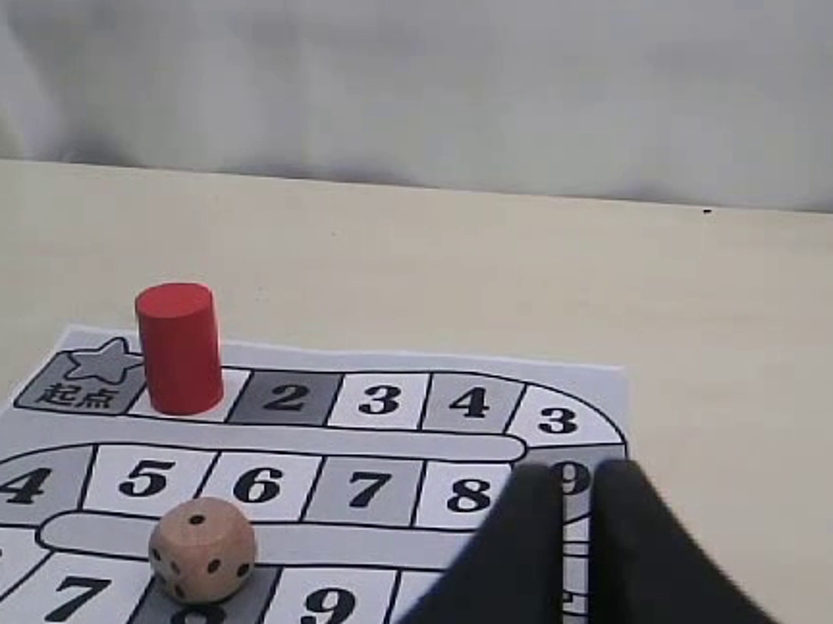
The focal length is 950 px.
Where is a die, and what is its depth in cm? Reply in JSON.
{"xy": [203, 546], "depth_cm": 34.6}
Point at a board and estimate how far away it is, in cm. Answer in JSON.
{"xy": [365, 465], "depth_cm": 43.4}
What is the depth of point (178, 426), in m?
0.45
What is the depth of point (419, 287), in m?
0.58
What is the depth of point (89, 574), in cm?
36.8
